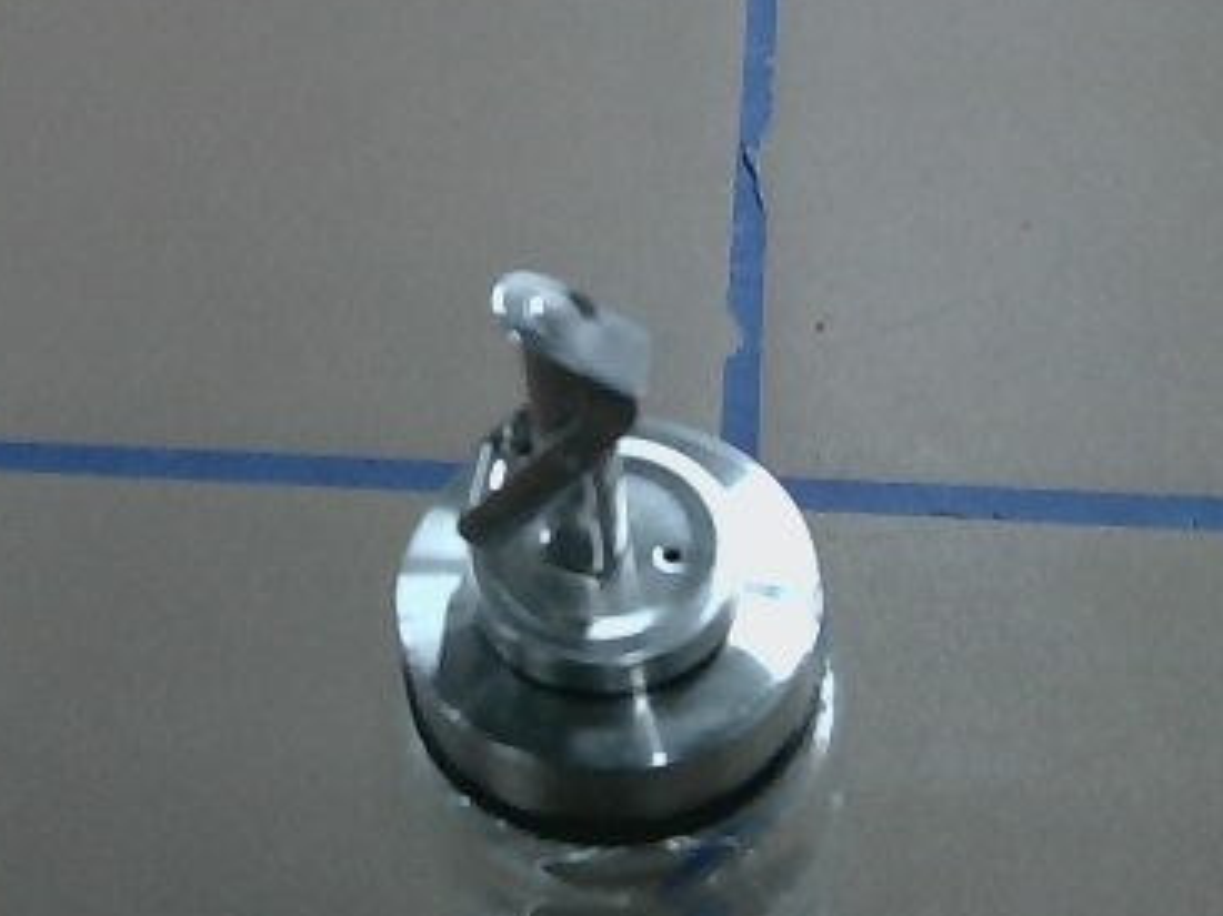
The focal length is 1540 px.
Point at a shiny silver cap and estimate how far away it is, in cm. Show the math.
Pixel: (611, 621)
Opposite edges: (542, 832), (680, 428)
Apparent size = sqrt((680 - 542)**2 + (832 - 428)**2) = 427 px
Physical size ~ 5.1 cm
Distance = focal length * physical size / apparent size = 1540 * 5.1 / 427 = 18.4 cm
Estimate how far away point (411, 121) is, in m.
0.492
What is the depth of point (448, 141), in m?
0.484
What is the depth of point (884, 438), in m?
0.404
